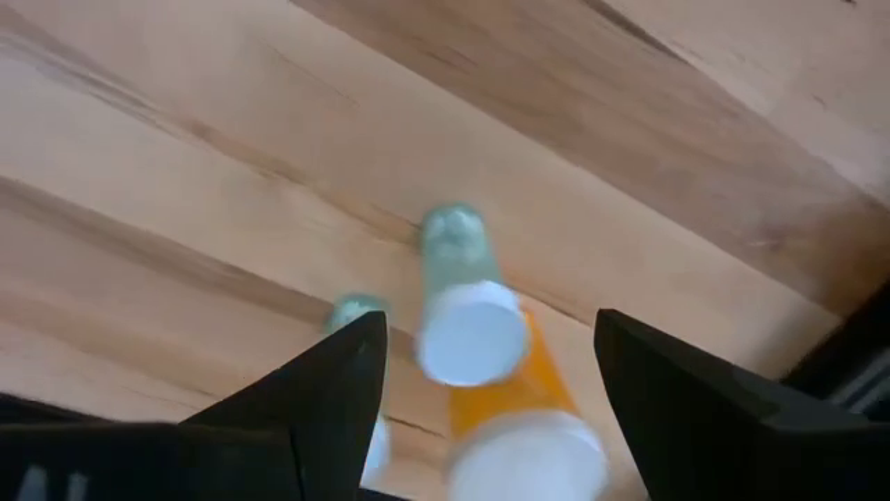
Seen from the wrist camera, the medicine bottles at (x=473, y=327) is offset from the fingertips by 0.7 centimetres to the left.
